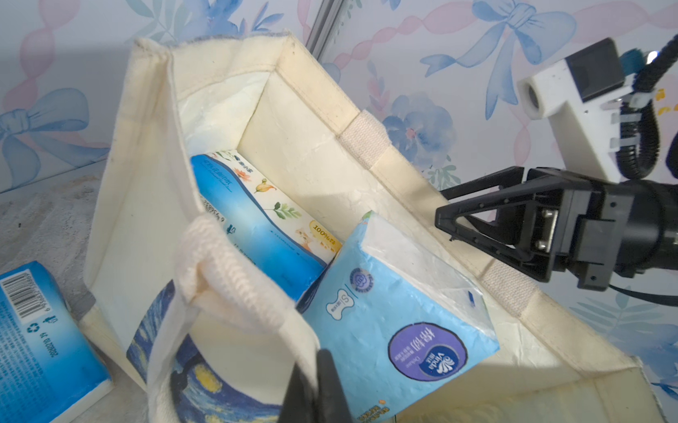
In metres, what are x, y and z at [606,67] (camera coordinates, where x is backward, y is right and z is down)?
(-0.187, 0.167, -0.085)

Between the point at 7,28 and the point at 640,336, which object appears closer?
the point at 7,28

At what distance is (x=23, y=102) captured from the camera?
10.48 inches

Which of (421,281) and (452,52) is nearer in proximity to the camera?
(421,281)

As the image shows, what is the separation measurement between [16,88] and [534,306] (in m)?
0.53

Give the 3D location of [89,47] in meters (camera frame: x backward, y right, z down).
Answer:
(-0.282, -0.283, -0.174)

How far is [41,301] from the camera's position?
0.732 ft

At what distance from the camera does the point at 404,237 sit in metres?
0.18

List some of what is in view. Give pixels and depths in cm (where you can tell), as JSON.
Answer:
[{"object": "rope handle", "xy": [222, 265]}, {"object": "blue-and-white floral pack", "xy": [263, 209], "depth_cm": 21.6}]

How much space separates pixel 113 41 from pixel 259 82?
0.24 m

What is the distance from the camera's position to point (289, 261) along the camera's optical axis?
202 millimetres

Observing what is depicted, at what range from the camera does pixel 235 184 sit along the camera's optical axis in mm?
213

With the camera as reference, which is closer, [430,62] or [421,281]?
[421,281]

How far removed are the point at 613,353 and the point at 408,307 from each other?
19.3cm

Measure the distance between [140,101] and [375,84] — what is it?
1.742 ft

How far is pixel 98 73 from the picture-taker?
0.31m

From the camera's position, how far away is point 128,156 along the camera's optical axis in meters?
0.13

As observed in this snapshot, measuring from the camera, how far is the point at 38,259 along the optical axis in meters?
0.28
